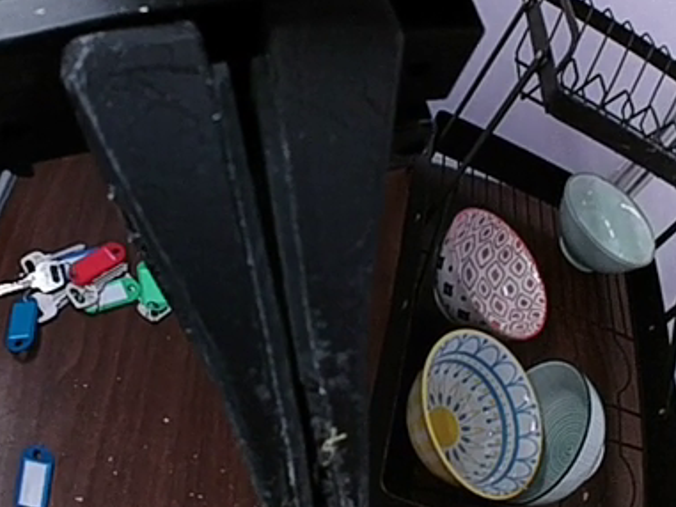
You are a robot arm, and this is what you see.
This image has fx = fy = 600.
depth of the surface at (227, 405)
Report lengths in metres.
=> about 0.077 metres
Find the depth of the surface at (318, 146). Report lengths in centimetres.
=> about 7.8 centimetres
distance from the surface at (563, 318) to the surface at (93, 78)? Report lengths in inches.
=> about 22.4 inches
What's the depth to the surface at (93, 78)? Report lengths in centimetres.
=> about 7.0 centimetres
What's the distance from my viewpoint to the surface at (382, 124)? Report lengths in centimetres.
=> about 8.0 centimetres
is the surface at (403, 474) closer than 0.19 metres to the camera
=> no
